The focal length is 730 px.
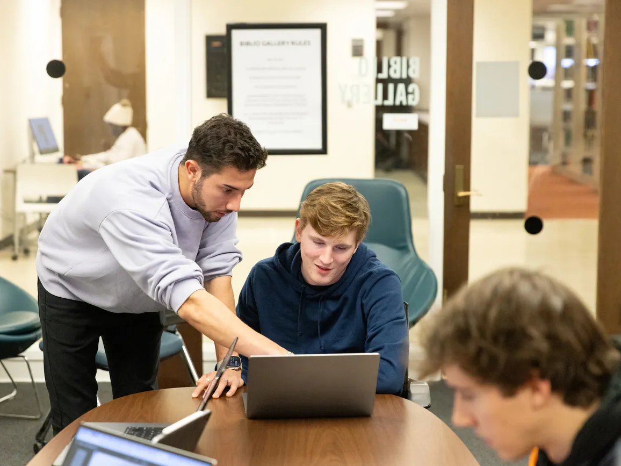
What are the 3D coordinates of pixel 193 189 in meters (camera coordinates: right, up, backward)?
(-0.34, 0.13, -2.09)

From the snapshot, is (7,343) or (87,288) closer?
(87,288)

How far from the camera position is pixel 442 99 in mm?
4046

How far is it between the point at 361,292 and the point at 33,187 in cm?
260

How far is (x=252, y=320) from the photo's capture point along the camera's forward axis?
2.22 metres

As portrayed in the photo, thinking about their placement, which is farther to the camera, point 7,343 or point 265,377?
point 7,343

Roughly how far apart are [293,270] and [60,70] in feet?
7.98

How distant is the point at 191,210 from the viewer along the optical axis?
217 centimetres

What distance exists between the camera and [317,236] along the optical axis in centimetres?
206

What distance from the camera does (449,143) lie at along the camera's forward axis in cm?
405

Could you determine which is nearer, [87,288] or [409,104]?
[87,288]

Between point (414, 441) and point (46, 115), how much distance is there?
3.11 m

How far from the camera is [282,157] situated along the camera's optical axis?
4108mm

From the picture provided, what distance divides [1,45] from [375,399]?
10.4 ft

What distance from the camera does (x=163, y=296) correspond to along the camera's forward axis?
189 cm

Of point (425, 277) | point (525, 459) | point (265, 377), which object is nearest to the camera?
point (265, 377)

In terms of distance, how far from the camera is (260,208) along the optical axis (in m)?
4.17

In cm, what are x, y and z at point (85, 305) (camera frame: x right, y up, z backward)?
(-71, -23, -227)

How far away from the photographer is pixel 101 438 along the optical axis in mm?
1265

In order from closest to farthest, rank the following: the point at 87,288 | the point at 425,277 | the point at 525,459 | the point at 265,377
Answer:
the point at 265,377 → the point at 87,288 → the point at 525,459 → the point at 425,277

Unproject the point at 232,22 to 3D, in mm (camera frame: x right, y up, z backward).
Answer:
(-433, 1166, -4021)

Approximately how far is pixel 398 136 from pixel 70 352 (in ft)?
7.80

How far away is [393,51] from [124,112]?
1.52 m
